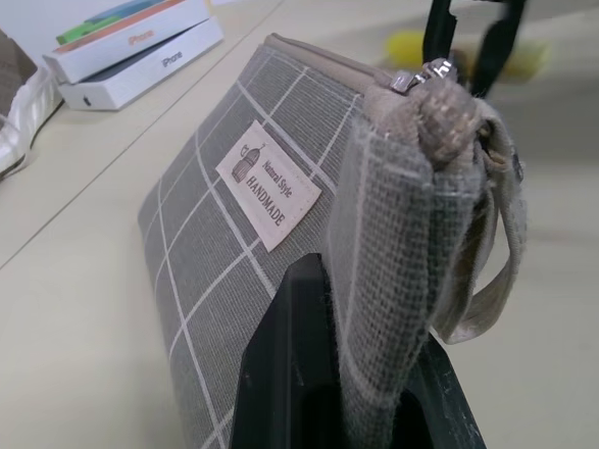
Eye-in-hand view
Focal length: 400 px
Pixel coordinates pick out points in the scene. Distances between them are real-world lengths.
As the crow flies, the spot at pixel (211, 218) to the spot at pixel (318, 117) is six centimetres.
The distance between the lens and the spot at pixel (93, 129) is thirty-seven centimetres.
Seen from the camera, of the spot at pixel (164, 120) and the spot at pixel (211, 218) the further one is the spot at pixel (164, 120).
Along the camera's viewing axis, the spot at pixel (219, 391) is twelve centimetres out.
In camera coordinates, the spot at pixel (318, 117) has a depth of thirteen centimetres.
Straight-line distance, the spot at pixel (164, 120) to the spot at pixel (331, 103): twenty-six centimetres.
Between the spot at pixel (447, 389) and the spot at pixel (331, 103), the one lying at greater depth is the spot at pixel (331, 103).
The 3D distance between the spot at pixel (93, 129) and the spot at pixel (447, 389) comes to forty centimetres.
